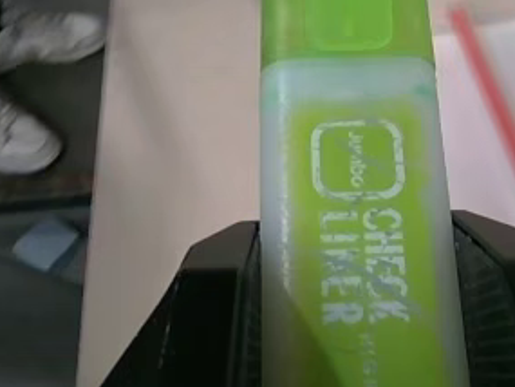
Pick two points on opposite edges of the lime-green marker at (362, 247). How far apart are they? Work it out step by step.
Actual span ≈ 2.4 cm
Opposite edges: (262, 247), (452, 247)
Span in pixels = 452 − 262 = 190 px
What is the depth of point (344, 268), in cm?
8.6
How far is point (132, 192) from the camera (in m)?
0.253
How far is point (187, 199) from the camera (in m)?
0.248
